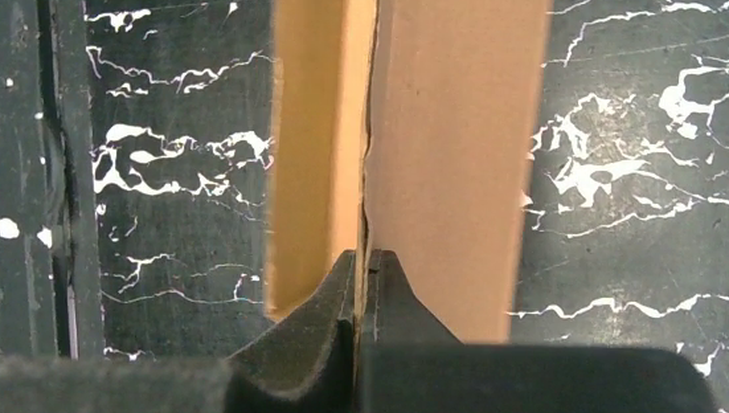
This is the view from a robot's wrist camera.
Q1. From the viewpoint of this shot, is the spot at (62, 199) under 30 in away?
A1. yes

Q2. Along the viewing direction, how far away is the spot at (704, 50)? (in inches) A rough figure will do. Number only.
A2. 9

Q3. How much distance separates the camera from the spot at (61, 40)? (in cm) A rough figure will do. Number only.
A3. 35

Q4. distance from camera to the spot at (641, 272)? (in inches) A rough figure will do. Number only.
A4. 10

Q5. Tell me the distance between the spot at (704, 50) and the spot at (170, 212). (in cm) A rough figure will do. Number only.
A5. 28

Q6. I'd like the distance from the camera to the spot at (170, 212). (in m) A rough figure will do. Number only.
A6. 0.33

